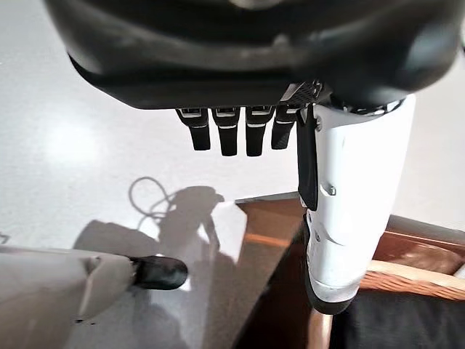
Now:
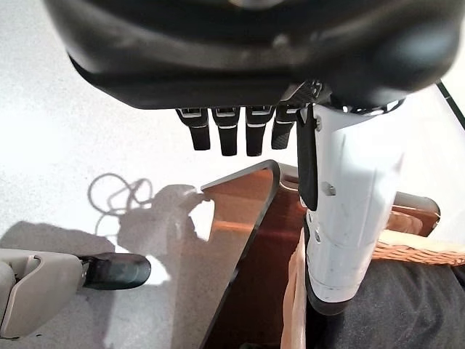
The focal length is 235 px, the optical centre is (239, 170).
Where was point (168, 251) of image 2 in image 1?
[202, 258]
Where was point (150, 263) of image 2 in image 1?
[186, 268]
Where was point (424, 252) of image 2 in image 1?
[449, 289]
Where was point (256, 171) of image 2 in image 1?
[289, 197]
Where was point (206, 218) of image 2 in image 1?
[239, 230]
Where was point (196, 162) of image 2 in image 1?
[231, 177]
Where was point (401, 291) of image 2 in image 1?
[420, 324]
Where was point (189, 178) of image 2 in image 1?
[224, 192]
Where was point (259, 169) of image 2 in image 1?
[291, 196]
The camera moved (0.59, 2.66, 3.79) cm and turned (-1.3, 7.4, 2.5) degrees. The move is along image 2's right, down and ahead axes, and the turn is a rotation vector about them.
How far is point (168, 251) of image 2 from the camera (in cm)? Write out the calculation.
Match in image 1: (202, 258)
Lens distortion: small
Without the rotation = (202, 258) rotated by (1.3, -7.4, -2.5) degrees = (174, 257)
Parallax in x = 174 - 168 = 6 px, too small to triangulate
Depth ≈ 49.2 cm
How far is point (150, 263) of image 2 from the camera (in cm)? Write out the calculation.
Match in image 1: (186, 268)
Lens distortion: small
Without the rotation = (186, 268) rotated by (1.3, -7.4, -2.5) degrees = (158, 268)
Parallax in x = 158 - 150 = 8 px, too small to triangulate
Depth ≈ 46.4 cm
